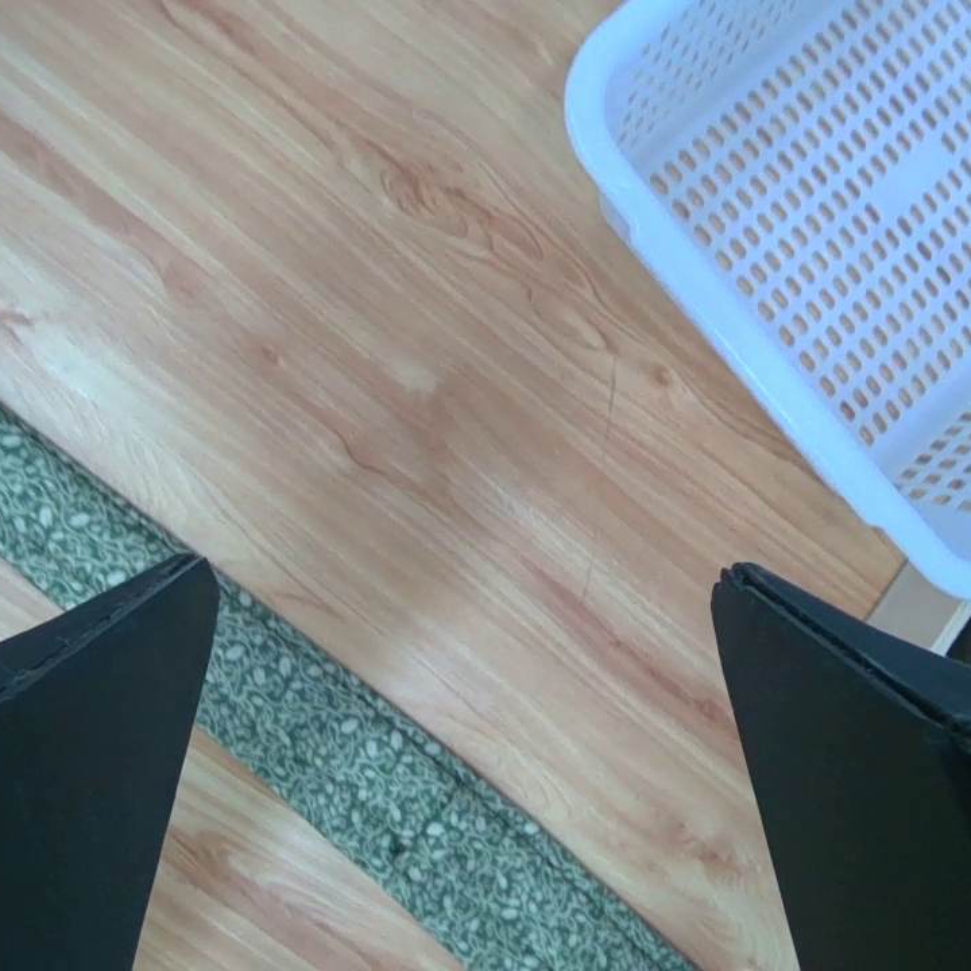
Query: If a conveyor moved the necktie @ [345, 761] sideways until it reached the gripper, would it carry the necktie @ [345, 761] right or left in the camera image?
Result: right
Query: If the necktie @ [345, 761] slid straight away from the gripper, which way would it move across this image, right or left?
Result: left
